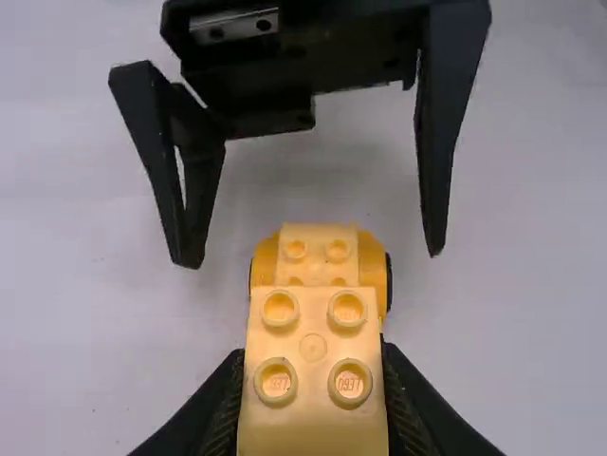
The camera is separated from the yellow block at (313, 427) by 78 mm.
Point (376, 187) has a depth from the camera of 214 mm.
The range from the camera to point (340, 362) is 82 mm.
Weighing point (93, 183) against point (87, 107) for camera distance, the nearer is point (93, 183).
